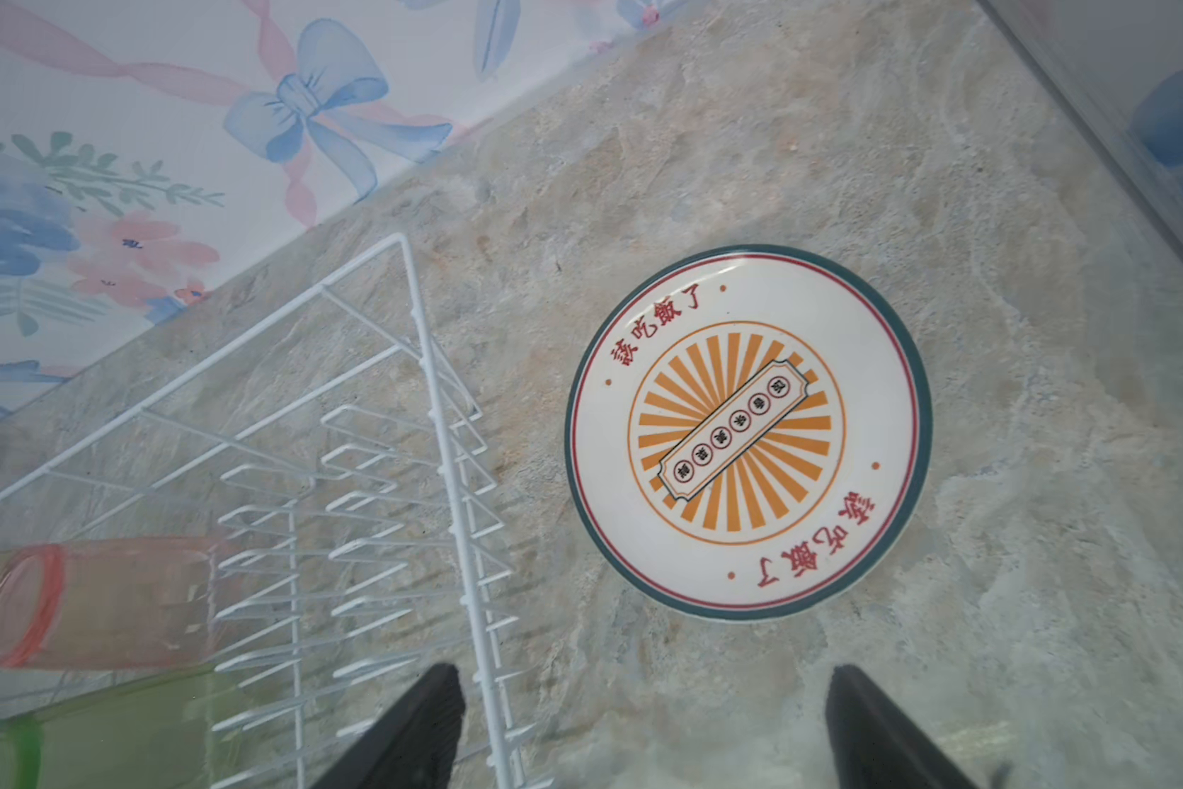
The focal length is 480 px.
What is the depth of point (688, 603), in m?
0.222
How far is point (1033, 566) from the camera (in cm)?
21.5
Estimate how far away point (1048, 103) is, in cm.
26.6
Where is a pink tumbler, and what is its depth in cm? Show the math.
Pixel: (101, 603)
Edge pixels: (114, 540), (118, 669)
Apparent size = sqrt((118 - 114)^2 + (669 - 540)^2) = 129 px
True size ≈ 7.4 cm
Depth = focal length * true size / apparent size = 480 * 7.4 / 129 = 27.5 cm
